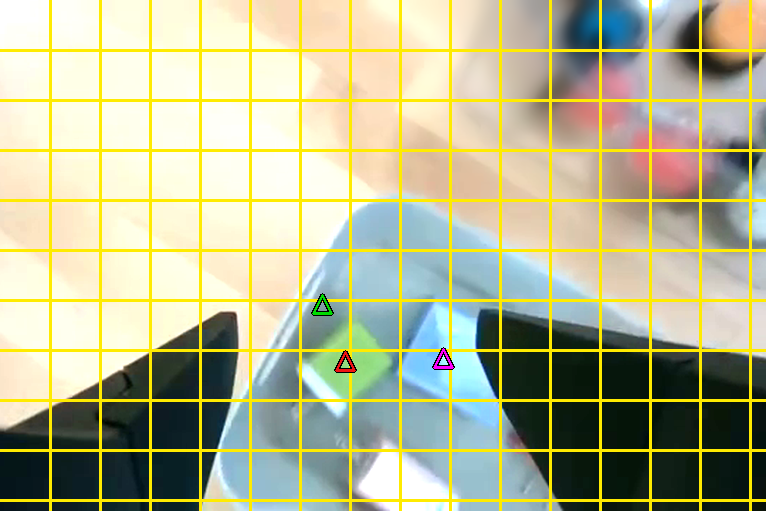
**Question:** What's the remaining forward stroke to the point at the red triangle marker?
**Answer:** approximately 9.6 centimetres

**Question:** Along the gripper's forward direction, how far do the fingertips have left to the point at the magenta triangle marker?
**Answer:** approximately 10.2 centimetres

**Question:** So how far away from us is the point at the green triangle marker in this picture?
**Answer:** approximately 26.0 centimetres

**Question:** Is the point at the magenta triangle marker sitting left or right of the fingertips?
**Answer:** right

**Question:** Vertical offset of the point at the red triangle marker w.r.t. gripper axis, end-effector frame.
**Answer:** 7.2 centimetres down

